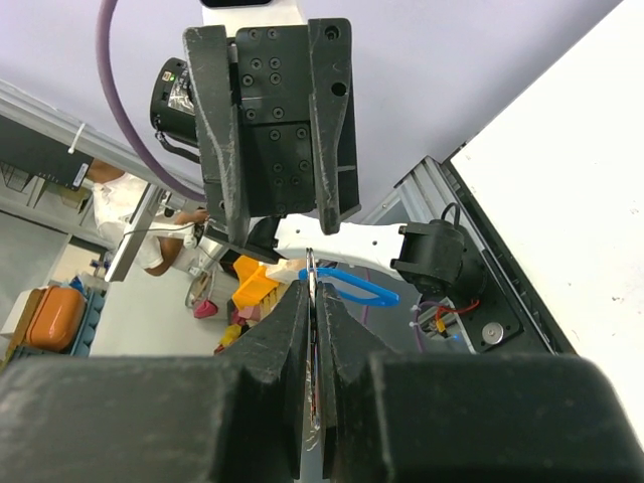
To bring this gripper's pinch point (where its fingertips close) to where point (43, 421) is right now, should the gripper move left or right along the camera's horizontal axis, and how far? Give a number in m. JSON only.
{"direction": "left", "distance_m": 0.018}

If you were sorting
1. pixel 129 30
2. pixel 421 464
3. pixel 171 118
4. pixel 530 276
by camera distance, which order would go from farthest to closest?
pixel 129 30 → pixel 530 276 → pixel 171 118 → pixel 421 464

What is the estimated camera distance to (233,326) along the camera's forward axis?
2.646 m

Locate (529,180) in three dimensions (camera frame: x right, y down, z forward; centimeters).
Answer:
(30.4, -8.6, 57.0)

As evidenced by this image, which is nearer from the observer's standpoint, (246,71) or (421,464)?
(421,464)

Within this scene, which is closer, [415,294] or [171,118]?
[171,118]

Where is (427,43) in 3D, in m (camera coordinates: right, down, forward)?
(0.170, -0.312, 0.624)

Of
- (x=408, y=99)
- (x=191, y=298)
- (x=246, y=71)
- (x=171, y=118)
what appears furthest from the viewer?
(x=191, y=298)

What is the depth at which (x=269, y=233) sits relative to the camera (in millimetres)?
591

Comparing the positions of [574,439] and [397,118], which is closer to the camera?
[574,439]

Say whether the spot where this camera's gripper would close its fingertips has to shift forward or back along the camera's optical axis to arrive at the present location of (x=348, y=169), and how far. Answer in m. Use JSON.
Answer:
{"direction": "forward", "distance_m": 0.073}

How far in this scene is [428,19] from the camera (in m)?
0.600

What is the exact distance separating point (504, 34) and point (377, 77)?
0.693 ft

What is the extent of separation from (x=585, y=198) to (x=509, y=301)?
0.524 feet

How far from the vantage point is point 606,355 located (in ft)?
1.362

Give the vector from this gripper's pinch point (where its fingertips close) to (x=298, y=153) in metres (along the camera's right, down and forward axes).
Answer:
(-0.009, -0.066, 0.068)

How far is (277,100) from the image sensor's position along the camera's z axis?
20.8cm

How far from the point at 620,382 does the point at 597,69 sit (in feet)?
1.390

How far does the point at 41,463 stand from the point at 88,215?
325.4cm

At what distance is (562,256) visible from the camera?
492 millimetres

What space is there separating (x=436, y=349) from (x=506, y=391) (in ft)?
1.947

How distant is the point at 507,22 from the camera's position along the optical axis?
616mm

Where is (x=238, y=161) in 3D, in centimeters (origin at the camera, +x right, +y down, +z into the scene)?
(-3.5, -3.4, 17.2)

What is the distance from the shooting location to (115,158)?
2.172 feet

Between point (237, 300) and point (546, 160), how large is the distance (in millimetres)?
782

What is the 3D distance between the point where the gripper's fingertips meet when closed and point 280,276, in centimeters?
80.6

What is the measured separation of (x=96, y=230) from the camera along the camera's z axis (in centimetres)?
288.7
